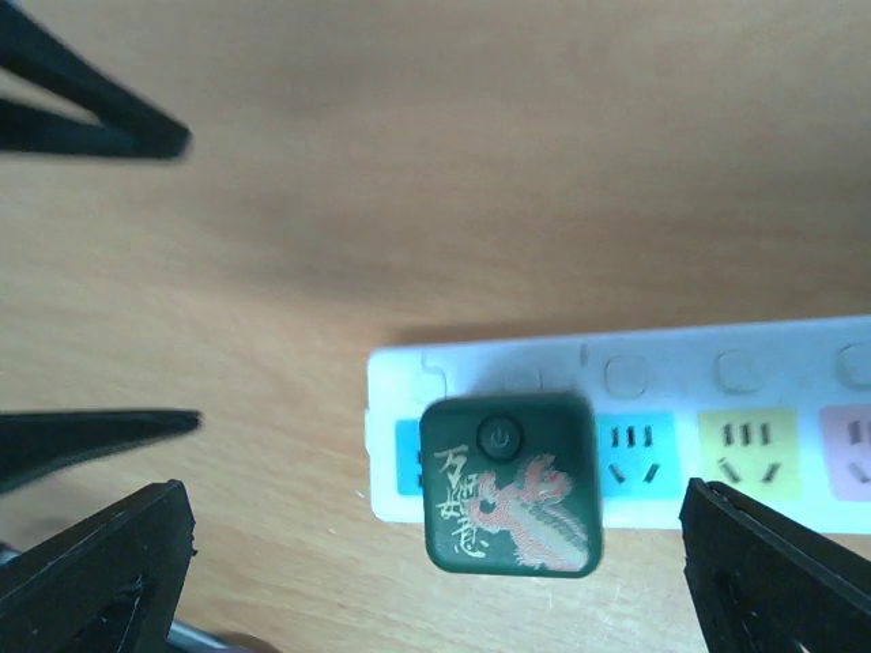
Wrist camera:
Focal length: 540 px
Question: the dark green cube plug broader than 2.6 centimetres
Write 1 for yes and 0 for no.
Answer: 1

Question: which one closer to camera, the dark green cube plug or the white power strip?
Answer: I'd say the dark green cube plug.

